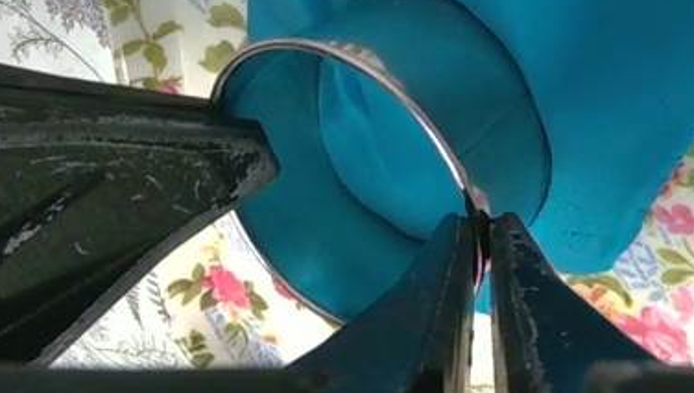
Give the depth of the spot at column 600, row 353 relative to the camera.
8.1 cm
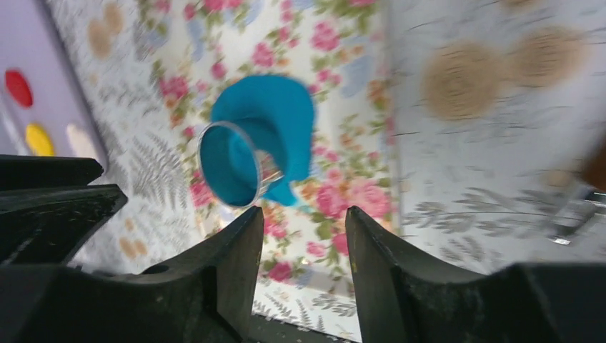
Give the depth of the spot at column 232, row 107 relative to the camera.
26.8 cm
